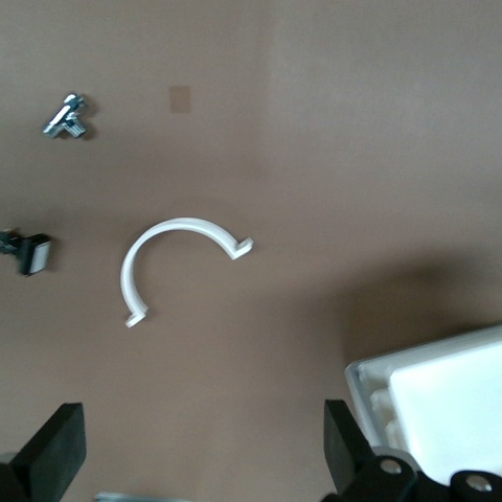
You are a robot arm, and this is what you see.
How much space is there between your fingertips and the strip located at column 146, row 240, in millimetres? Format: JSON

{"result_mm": 386}

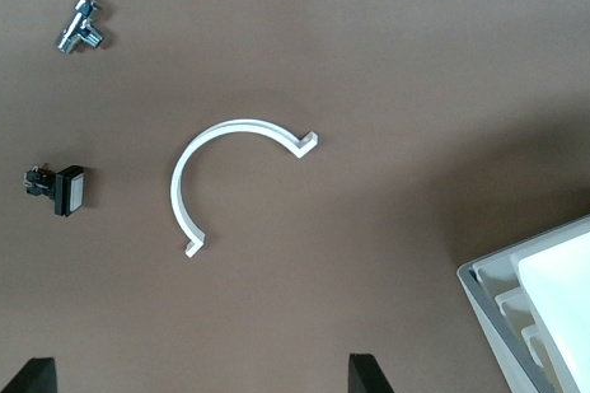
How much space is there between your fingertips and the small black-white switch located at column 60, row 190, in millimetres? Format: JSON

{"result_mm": 419}

